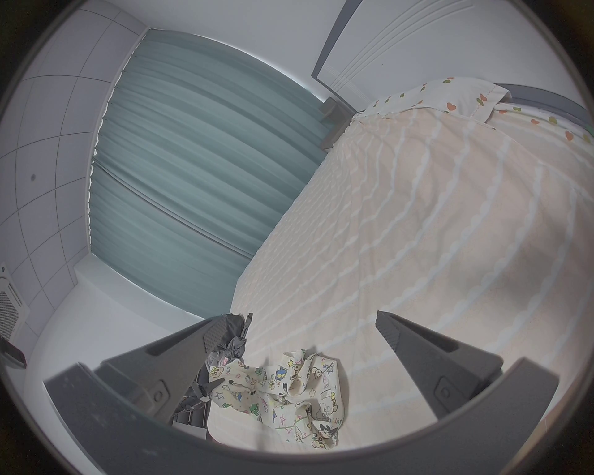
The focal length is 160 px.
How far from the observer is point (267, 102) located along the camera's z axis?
1.16 m

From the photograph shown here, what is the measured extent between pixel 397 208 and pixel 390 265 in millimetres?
145

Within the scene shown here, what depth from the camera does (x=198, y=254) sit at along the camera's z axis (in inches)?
68.69

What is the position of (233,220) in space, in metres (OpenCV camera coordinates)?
(-0.678, -0.192, 1.632)

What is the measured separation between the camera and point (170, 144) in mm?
1166

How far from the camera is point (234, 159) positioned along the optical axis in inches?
53.05

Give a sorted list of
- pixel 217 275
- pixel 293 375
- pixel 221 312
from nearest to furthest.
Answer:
pixel 293 375, pixel 217 275, pixel 221 312

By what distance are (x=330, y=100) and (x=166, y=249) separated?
2.33 m

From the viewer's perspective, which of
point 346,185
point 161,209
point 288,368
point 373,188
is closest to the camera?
point 288,368

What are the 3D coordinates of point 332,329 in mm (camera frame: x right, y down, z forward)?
(88, 223, 353)

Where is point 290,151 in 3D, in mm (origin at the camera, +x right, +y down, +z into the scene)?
(-57, -803, 1385)

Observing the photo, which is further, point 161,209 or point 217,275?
point 217,275

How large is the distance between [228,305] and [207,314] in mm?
474

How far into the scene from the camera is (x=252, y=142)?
130.3 centimetres

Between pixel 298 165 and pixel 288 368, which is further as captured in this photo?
pixel 298 165

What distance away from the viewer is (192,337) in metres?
0.06

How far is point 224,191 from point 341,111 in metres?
1.28

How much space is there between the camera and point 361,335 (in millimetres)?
279

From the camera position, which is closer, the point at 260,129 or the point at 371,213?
the point at 371,213

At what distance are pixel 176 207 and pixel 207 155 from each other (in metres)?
0.65

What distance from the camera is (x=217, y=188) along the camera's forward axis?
1.45 meters

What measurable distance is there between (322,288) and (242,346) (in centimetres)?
61.6

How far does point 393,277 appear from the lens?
28.9 centimetres
